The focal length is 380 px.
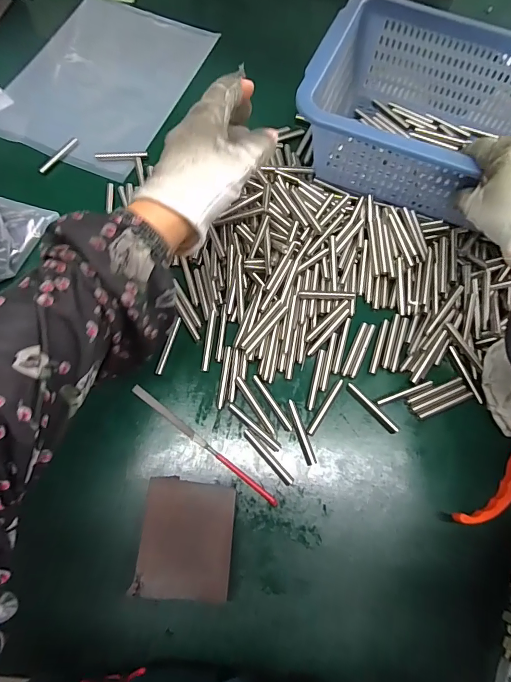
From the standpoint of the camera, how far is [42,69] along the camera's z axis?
0.48m

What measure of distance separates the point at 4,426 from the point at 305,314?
0.26 metres

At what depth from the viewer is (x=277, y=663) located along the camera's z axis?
28.4 centimetres

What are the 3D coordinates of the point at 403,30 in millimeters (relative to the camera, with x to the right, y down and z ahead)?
(169, -356, 430)

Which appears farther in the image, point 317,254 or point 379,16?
point 379,16

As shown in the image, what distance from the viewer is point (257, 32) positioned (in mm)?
568

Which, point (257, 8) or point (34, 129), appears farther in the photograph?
point (257, 8)

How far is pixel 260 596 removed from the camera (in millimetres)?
303

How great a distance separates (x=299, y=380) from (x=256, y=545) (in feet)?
0.47

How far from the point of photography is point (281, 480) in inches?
12.99

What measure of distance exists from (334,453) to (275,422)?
58 millimetres

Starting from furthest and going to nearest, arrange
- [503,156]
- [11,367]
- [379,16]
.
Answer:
[379,16], [503,156], [11,367]

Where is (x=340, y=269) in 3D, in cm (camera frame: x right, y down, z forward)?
(8.6, -7.3, 38.6)

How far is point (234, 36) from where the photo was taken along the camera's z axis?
21.92 inches

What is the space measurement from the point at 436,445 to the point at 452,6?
2.164 ft

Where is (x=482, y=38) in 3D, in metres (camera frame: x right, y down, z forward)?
(0.255, -0.338, 0.420)

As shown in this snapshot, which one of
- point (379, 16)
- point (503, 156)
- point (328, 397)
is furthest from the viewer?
point (379, 16)

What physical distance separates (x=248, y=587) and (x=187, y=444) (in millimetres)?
120

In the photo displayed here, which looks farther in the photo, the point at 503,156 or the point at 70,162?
the point at 70,162

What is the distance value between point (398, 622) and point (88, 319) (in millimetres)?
317

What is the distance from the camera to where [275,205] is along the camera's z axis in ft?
1.28

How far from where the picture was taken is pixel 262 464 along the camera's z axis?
1.097 ft

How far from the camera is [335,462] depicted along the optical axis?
13.24 inches
